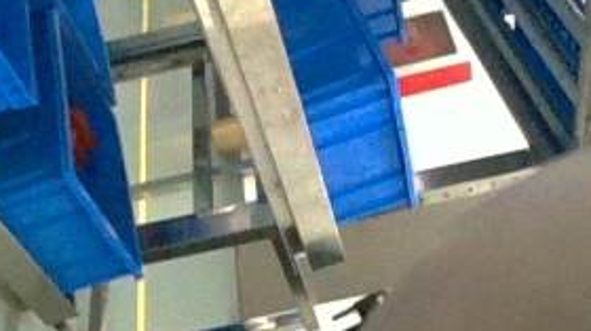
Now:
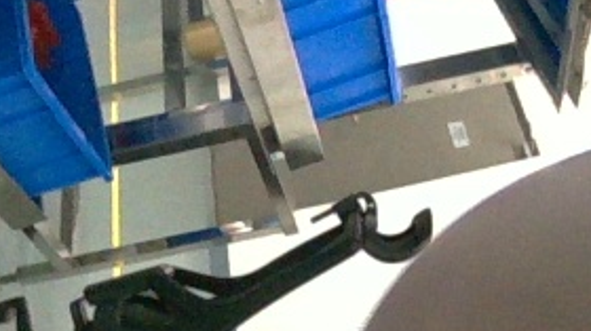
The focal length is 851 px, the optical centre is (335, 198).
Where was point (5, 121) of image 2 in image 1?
[43, 222]
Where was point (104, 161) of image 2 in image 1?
[135, 259]
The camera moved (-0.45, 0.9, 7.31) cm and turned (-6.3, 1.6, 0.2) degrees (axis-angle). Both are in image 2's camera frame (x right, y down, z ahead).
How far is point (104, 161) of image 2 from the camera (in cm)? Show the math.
Match in image 1: (135, 259)
Lens distortion: small
Corrected for the turn = (135, 259) rotated by (6.3, -1.6, -0.2) degrees = (110, 166)
Parallax in x = 110 − 104 = 6 px, too small to triangulate
Estimated depth ≈ 165.3 cm
